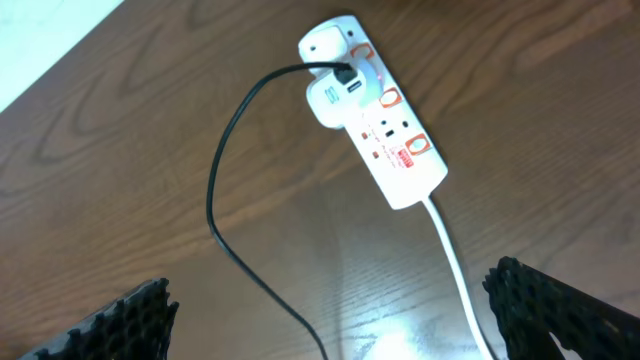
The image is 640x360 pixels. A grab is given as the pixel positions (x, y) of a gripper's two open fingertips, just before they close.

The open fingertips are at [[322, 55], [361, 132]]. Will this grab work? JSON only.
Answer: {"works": false, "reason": "off_balance"}

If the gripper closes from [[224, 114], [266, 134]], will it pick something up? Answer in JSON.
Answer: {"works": true}

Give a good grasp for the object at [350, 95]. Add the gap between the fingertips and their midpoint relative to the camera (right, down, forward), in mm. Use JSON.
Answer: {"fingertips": [[300, 91], [308, 58]], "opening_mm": 34, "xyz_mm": [-13, -107, 334]}

